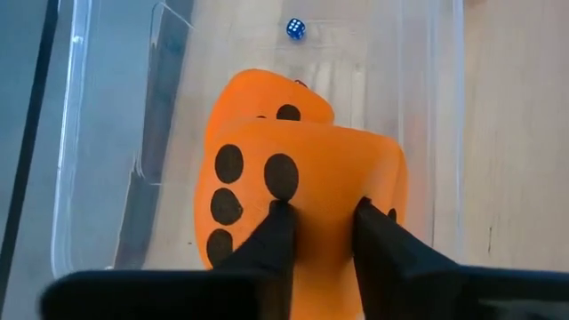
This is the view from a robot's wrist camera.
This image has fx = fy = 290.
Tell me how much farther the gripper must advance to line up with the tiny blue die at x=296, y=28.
approximately 204 millimetres

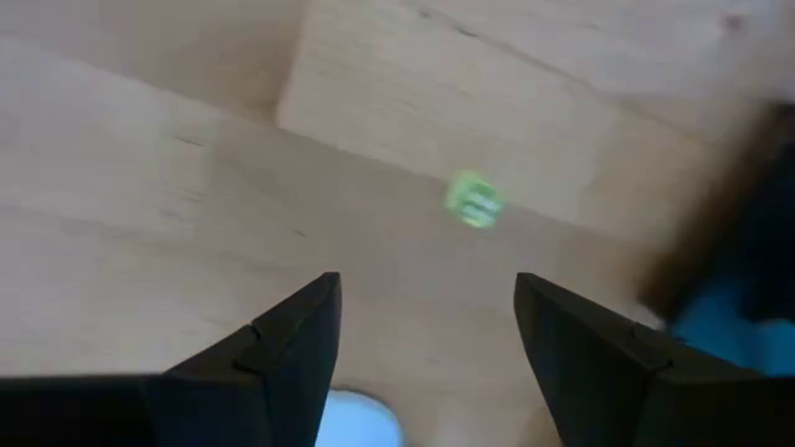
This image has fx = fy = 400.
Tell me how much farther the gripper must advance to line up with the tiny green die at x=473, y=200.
approximately 47 millimetres

